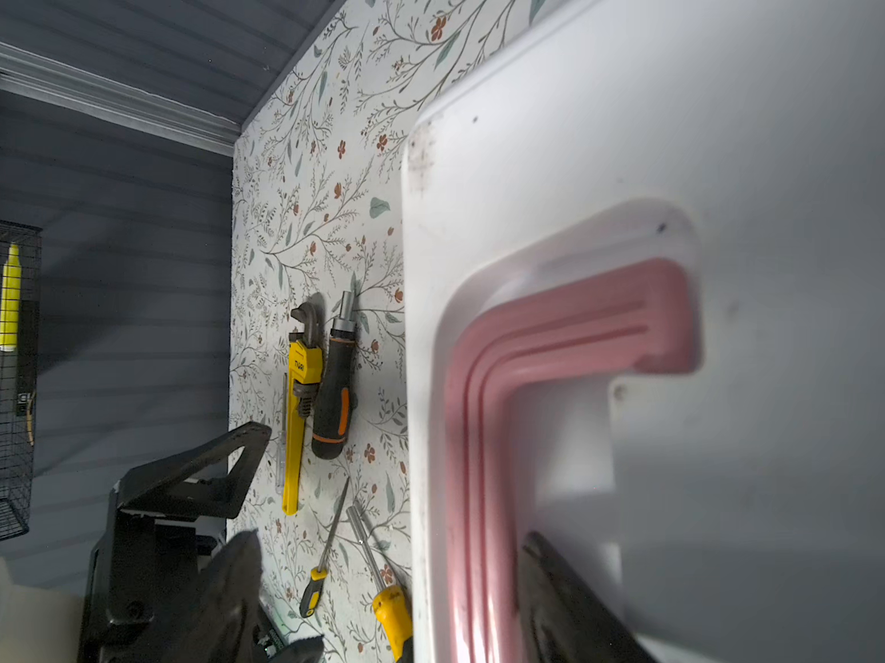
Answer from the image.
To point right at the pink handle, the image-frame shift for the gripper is up.
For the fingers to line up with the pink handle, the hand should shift 44 mm to the right.
